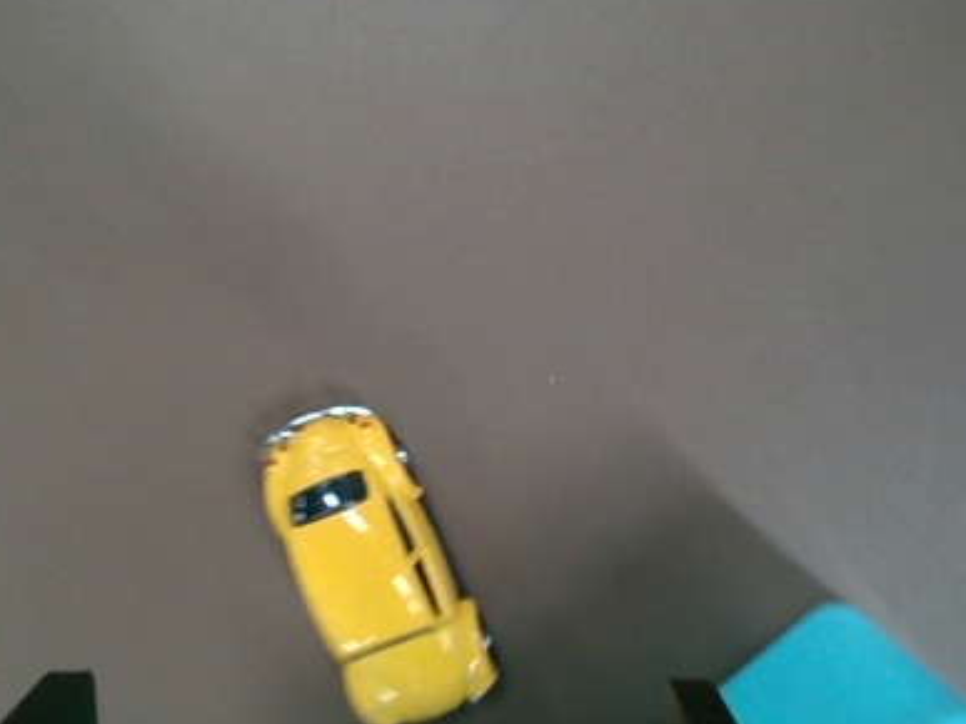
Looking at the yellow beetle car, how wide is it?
around 0.045 meters
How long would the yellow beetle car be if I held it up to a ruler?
around 0.106 meters
